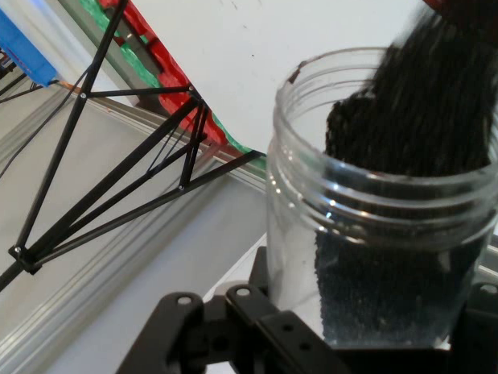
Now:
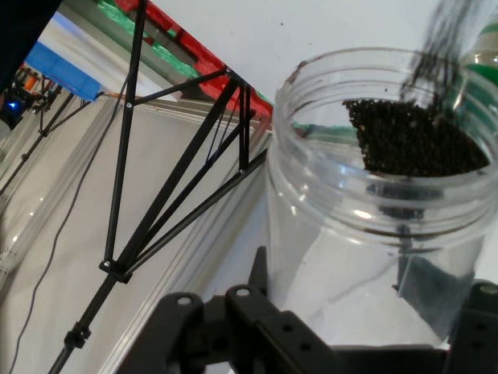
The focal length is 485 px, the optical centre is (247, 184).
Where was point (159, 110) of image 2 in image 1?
[111, 113]
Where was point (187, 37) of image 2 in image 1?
[158, 46]
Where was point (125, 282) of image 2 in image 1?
[32, 273]
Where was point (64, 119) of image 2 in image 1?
[10, 97]
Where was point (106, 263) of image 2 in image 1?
[17, 249]
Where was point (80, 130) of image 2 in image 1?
[23, 113]
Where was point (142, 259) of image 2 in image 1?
[57, 252]
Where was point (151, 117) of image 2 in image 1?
[101, 117]
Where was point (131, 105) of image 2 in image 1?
[85, 96]
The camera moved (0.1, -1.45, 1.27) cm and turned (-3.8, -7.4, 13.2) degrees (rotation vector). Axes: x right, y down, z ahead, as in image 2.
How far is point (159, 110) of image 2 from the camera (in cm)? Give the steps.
Match in image 1: (111, 113)
Lens distortion: small
With the camera's turn undone = (111, 113) rotated by (3.8, 7.4, -13.2) degrees = (159, 108)
Parallax in y = 108 − 110 = -2 px, too small to triangulate
Depth ≈ 206.8 cm
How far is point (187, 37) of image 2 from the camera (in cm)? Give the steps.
Match in image 1: (158, 46)
Lens distortion: small
With the camera's turn undone = (158, 46) rotated by (3.8, 7.4, -13.2) degrees = (187, 31)
Parallax in y = 31 − 37 = -6 px, too small to triangulate
Depth ≈ 100.2 cm
